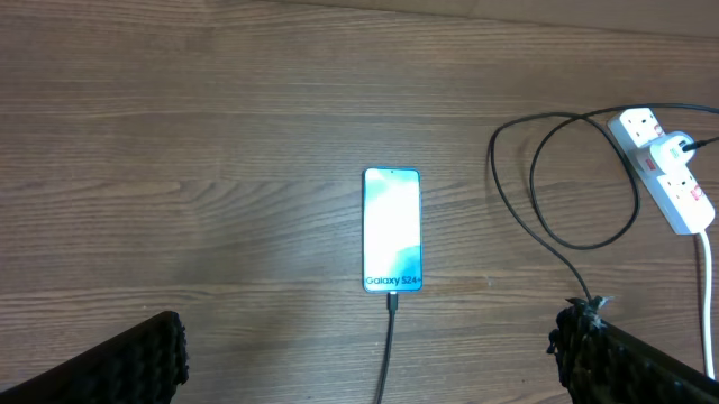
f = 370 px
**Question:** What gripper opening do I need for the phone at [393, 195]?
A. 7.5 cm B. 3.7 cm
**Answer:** A

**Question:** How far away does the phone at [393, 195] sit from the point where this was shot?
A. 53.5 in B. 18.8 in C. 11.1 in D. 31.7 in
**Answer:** B

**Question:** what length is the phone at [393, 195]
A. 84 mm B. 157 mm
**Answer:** B

